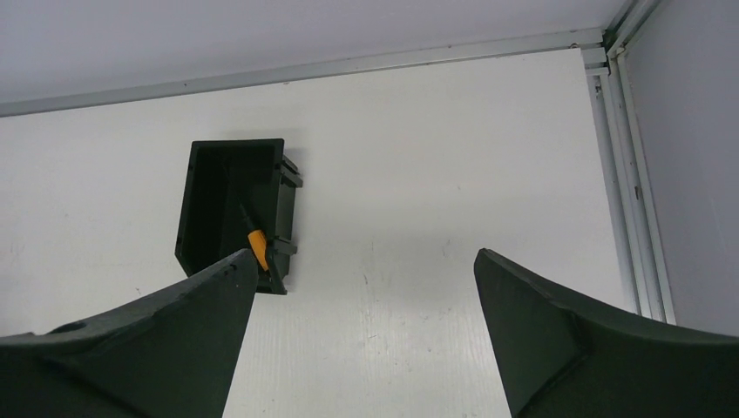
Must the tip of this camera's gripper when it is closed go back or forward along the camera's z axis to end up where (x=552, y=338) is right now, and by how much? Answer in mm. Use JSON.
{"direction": "back", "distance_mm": 62}

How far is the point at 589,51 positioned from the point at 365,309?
0.444m

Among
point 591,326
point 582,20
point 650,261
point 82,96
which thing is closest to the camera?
point 591,326

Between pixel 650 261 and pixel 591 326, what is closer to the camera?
pixel 591 326

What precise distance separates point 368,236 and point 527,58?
0.314m

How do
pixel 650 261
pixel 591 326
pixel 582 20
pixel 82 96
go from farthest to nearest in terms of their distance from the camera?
pixel 82 96 > pixel 582 20 > pixel 650 261 > pixel 591 326

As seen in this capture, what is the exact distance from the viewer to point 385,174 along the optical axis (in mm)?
488

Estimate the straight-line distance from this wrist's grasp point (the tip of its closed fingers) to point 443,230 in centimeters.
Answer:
32.5

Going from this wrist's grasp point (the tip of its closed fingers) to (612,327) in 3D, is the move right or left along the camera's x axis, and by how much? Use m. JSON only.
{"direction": "right", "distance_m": 0.048}

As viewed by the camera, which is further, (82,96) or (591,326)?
(82,96)

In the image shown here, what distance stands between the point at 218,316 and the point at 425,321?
0.361 m

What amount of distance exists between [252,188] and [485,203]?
30.6cm

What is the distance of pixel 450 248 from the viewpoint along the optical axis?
0.455 meters

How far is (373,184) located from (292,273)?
0.155 meters

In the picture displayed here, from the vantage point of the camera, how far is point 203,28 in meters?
0.472

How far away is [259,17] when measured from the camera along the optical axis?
45.7 centimetres

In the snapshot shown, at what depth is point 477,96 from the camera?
1.615 feet

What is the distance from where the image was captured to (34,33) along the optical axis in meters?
0.471

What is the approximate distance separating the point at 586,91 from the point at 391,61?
10.05 inches

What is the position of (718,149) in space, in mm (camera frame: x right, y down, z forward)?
(334, -58, 357)

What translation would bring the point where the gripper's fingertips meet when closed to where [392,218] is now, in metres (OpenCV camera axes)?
(0.031, -0.008, 0.325)

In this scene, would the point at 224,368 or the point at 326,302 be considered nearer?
the point at 224,368

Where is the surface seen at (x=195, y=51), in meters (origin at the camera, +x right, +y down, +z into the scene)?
(-0.237, -0.217, 0.514)

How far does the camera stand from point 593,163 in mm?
450

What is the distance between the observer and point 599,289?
16.49 inches

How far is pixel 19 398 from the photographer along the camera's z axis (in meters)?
0.053

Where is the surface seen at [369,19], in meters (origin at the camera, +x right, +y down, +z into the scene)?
(0.001, -0.236, 0.465)
